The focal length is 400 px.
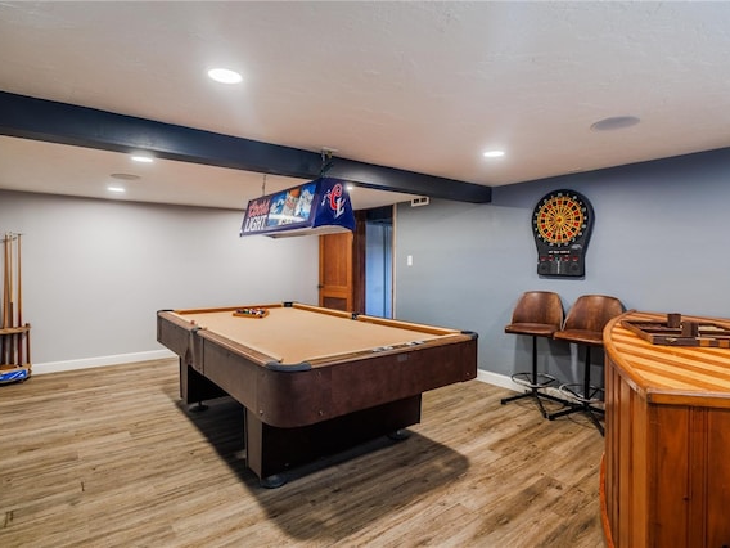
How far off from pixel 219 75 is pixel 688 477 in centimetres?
231

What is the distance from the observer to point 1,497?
2.38 m

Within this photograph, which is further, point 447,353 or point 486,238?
point 486,238

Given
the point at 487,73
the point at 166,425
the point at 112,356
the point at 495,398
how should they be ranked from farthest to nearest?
the point at 112,356 → the point at 495,398 → the point at 166,425 → the point at 487,73

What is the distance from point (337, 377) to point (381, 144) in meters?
1.69

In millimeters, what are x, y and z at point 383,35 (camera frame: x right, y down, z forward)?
(71, -883, 1486)

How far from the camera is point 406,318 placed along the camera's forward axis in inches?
219

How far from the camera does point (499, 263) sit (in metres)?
4.41

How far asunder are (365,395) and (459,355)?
76 cm

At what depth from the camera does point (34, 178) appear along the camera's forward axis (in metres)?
4.04

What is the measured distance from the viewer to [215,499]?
7.67ft

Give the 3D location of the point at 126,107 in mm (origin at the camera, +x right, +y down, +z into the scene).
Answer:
(-1297, -908, 2216)

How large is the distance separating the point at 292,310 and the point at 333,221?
191cm

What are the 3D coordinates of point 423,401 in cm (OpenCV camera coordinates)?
(58, 126, 395)

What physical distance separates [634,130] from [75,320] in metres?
6.18

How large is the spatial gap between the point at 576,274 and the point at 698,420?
282cm

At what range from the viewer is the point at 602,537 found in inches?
78.6

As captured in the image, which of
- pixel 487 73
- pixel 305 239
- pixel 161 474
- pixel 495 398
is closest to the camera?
pixel 487 73

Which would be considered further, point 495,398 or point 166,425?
point 495,398

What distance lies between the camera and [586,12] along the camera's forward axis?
132cm

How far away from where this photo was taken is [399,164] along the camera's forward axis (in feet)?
11.3

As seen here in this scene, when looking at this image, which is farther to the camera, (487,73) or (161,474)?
(161,474)

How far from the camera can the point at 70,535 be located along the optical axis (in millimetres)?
2042
